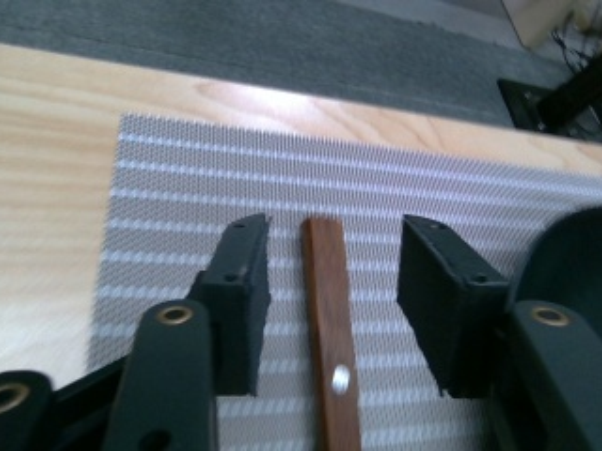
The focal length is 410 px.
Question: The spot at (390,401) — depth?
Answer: About 0.149 metres.

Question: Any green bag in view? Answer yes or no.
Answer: No.

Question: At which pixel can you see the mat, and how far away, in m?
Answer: (183,188), 0.162 metres

